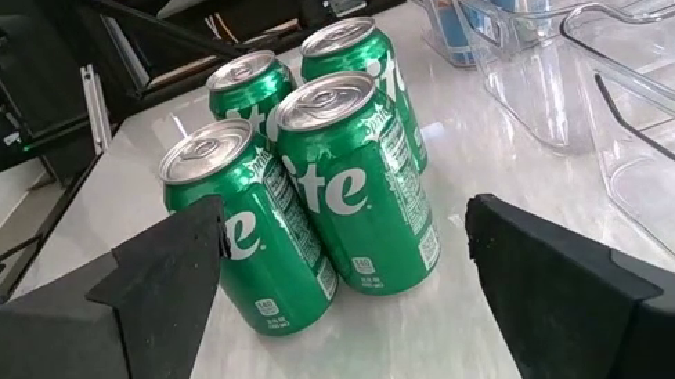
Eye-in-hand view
TCP advance needed to reach the green cans at (313, 184) (inches): 4
